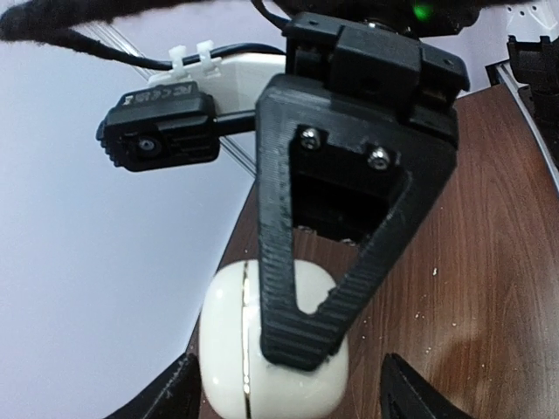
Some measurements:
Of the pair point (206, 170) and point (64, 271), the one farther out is point (206, 170).
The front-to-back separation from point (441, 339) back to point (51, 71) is 20.8 cm.
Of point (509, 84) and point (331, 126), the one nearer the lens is point (331, 126).
